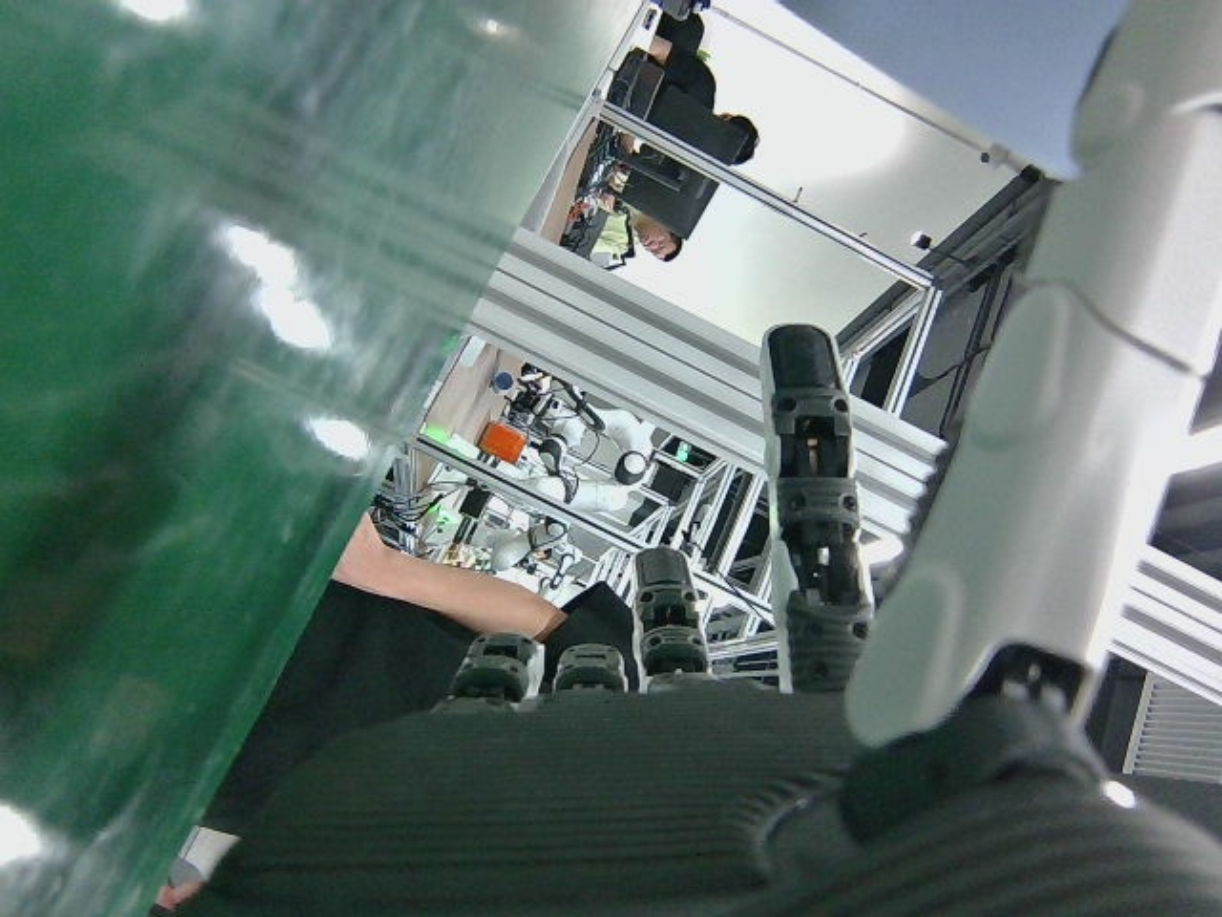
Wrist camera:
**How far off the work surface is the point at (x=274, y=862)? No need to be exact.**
It's 3 cm up.

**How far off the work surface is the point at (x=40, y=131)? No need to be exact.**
Its height is 0 cm.

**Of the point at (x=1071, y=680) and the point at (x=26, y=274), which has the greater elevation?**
The point at (x=1071, y=680) is higher.

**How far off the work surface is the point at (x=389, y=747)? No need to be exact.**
It's 4 cm up.

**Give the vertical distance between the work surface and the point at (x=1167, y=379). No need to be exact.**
It's 8 cm up.

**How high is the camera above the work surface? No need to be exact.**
The camera is at 4 cm.

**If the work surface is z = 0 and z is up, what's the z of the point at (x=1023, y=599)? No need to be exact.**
Its height is 8 cm.

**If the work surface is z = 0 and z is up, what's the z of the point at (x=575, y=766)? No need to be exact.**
Its height is 5 cm.

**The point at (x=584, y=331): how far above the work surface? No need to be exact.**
Its height is 4 cm.

